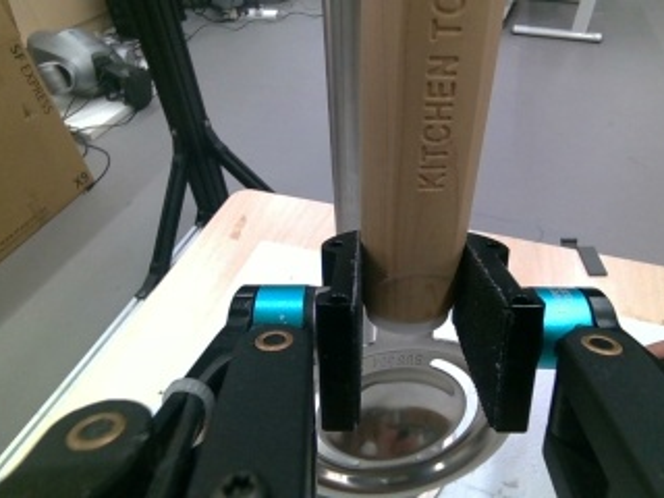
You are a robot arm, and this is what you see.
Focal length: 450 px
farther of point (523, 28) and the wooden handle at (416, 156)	point (523, 28)
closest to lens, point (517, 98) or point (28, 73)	point (28, 73)
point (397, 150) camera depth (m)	0.09
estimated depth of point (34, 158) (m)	1.46
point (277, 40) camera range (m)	2.58
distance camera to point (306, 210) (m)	0.58
